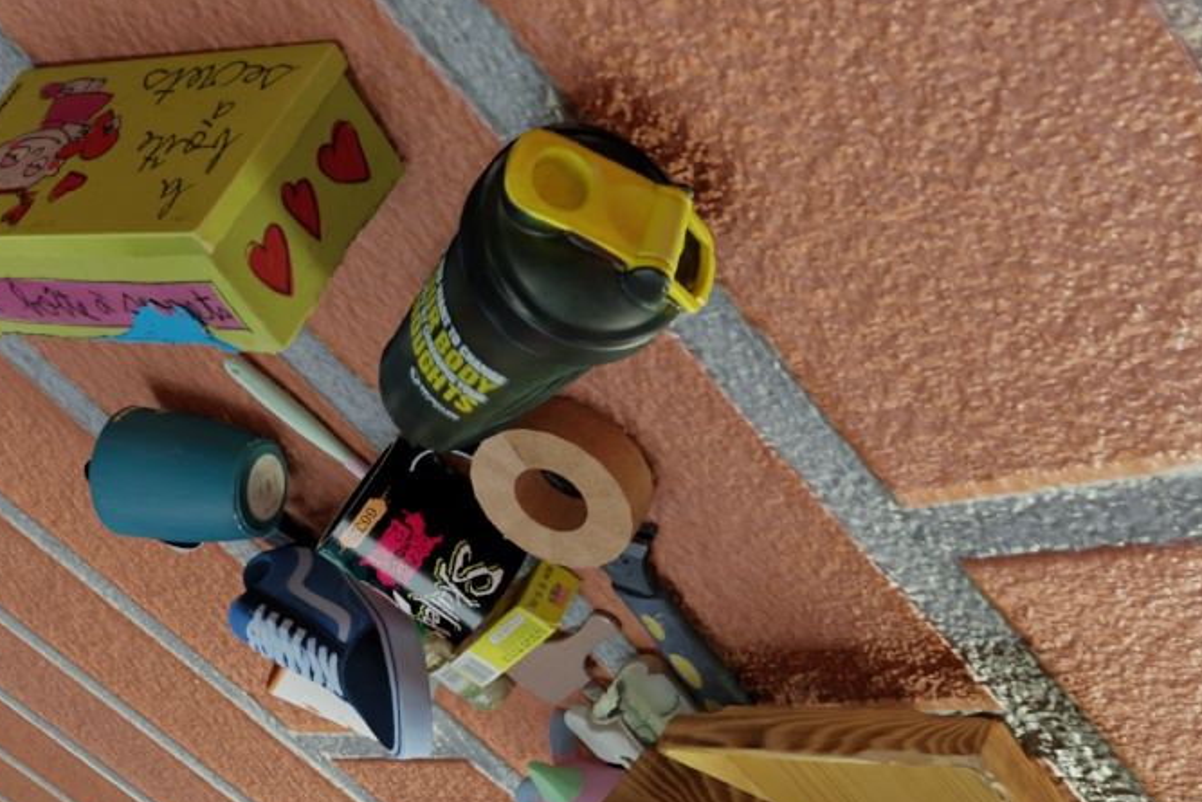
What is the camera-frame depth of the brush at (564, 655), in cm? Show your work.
Edges: (529, 691), (617, 621)
Real span parallel to the image plane: about 7.4 cm
Apparent span = sqrt((617 - 529)^2 + (691 - 621)^2) = 112 px
Focal length: about 1650 px
Distance = focal length * real span / apparent span = 1650 * 7.4 / 112 = 109.0 cm
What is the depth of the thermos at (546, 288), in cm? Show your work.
Edges: (378, 375), (691, 192)
Real span parallel to the image plane: about 15.8 cm
Apparent span = sqrt((691 - 378)^2 + (375 - 192)^2) = 363 px
Distance = focal length * real span / apparent span = 1650 * 15.8 / 363 = 71.8 cm
